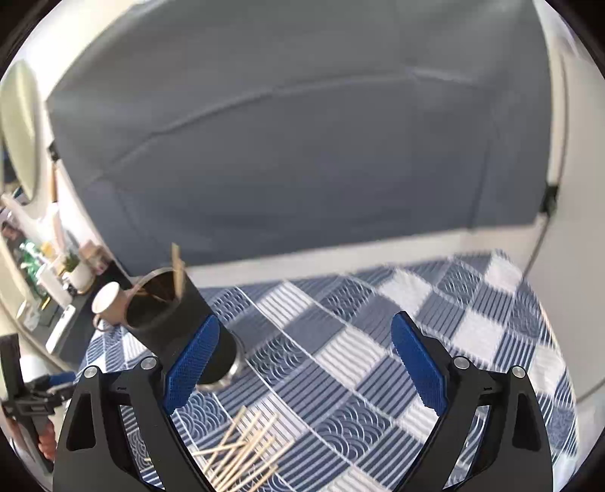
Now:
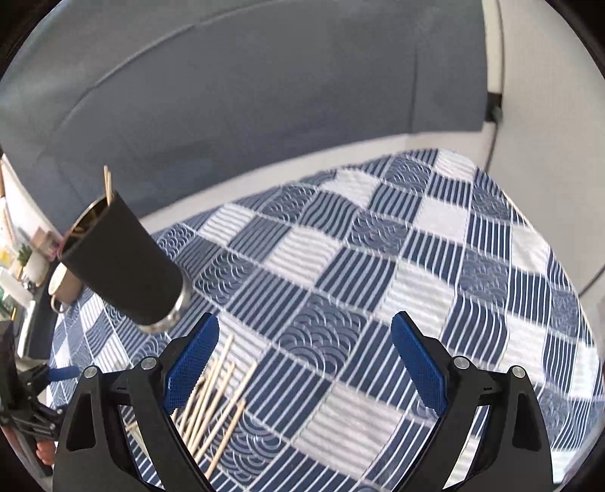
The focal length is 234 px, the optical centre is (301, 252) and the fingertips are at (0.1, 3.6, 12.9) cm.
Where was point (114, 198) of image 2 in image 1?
[183, 287]
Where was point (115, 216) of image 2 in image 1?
[185, 306]
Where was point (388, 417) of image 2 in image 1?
out of view
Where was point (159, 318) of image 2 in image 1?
[210, 381]
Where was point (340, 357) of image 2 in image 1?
[362, 448]
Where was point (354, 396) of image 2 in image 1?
[364, 478]
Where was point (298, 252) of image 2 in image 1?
[347, 353]
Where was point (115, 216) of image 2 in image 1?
[185, 307]
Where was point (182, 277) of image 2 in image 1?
[236, 347]
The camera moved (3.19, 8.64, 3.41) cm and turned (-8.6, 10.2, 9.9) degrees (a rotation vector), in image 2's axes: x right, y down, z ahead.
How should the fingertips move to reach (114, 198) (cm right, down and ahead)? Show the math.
In image 1: (183, 287)
Lens distortion: too large to triangulate
Estimated depth ≈ 18.1 cm
Right of the camera ≈ -19.7 cm
Down from the camera ≈ -5.6 cm
Offset = (right, down, depth) - fingertips = (-19.7, -5.6, 18.1) - (0.1, 3.6, 12.9) = (-19.8, -9.2, 5.2) cm
Between the fingers? no
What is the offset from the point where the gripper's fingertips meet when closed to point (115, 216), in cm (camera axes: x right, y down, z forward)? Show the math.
In image 1: (185, 306)
Lens distortion: too large to triangulate
Estimated depth ≈ 17.8 cm
Right of the camera ≈ -18.8 cm
Down from the camera ≈ -3.6 cm
Offset = (right, down, depth) - fingertips = (-18.8, -3.6, 17.8) - (0.1, 3.6, 12.9) = (-18.9, -7.2, 4.9) cm
Between the fingers? no
